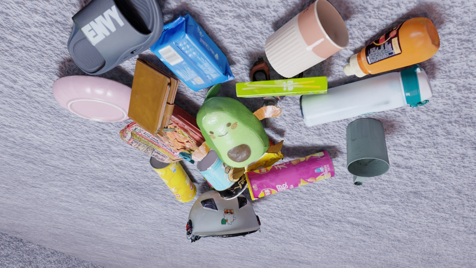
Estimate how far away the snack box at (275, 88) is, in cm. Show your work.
Opposite edges: (236, 90), (327, 84)
True span across the view ≈ 16.6 cm
Span in the image = sqrt((327 - 236)^2 + (90 - 84)^2) = 91 px
Focal length ≈ 340 px
Distance from the camera = focal length * true span / span in the image = 340 * 16.6 / 91 = 62.0 cm
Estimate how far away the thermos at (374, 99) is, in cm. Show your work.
Opposite edges: (302, 116), (429, 82)
True span across the view ≈ 24.7 cm
Span in the image = sqrt((429 - 302)^2 + (116 - 82)^2) = 131 px
Distance from the camera = focal length * true span / span in the image = 340 * 24.7 / 131 = 64.1 cm
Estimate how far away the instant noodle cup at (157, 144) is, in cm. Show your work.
Opposite edges: (129, 144), (194, 117)
True span across the view ≈ 16.8 cm
Span in the image = sqrt((194 - 129)^2 + (144 - 117)^2) = 70 px
Distance from the camera = focal length * true span / span in the image = 340 * 16.8 / 70 = 81.6 cm
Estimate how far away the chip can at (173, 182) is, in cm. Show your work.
Opposite edges: (151, 156), (186, 202)
True span across the view ≈ 17.1 cm
Span in the image = sqrt((186 - 151)^2 + (202 - 156)^2) = 58 px
Distance from the camera = focal length * true span / span in the image = 340 * 17.1 / 58 = 100.2 cm
